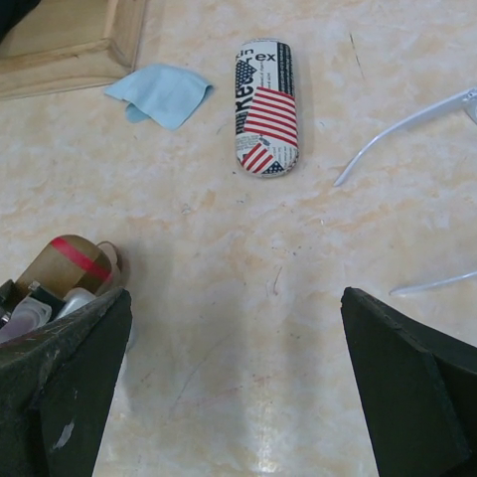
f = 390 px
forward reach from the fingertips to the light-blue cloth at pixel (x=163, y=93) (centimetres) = 34
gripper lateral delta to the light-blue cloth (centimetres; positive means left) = +9
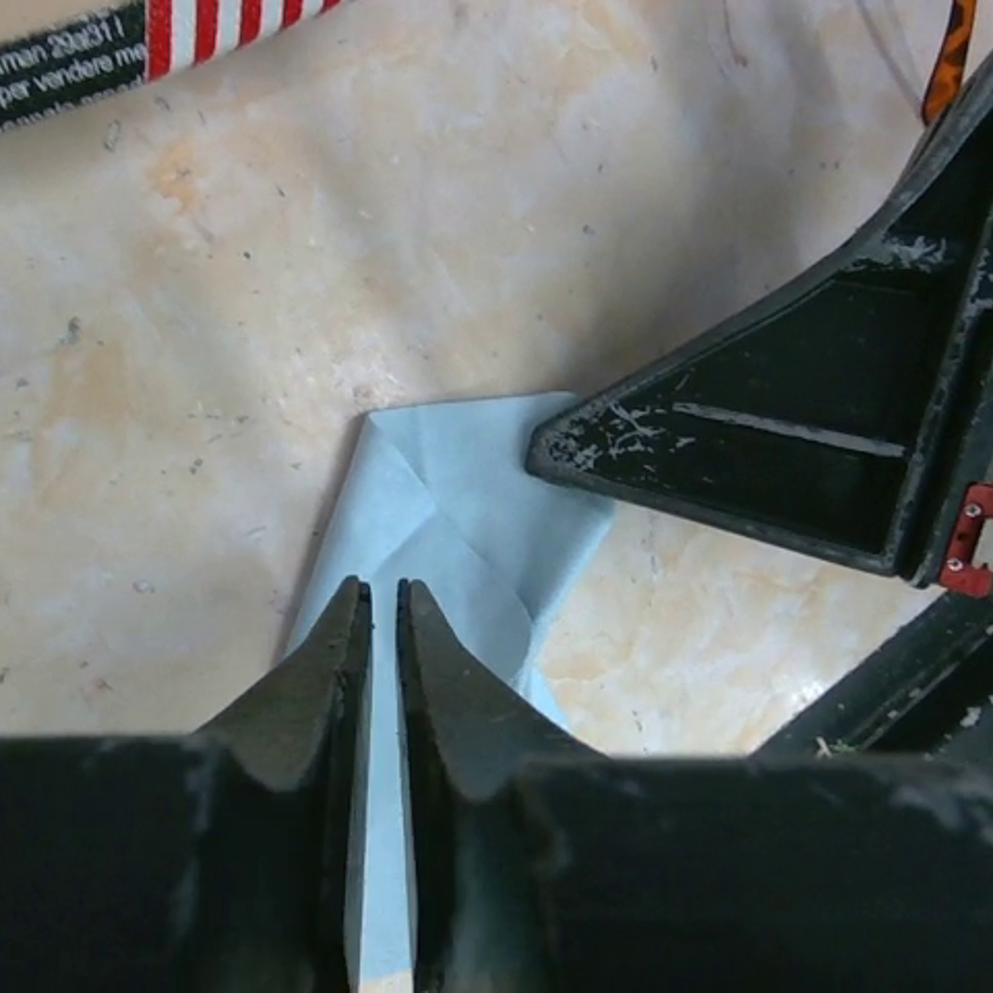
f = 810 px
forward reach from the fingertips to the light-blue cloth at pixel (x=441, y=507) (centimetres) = 4
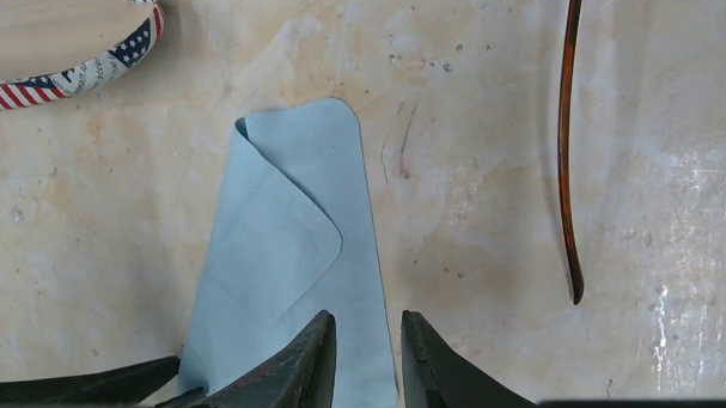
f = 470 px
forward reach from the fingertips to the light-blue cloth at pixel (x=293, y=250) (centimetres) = 5
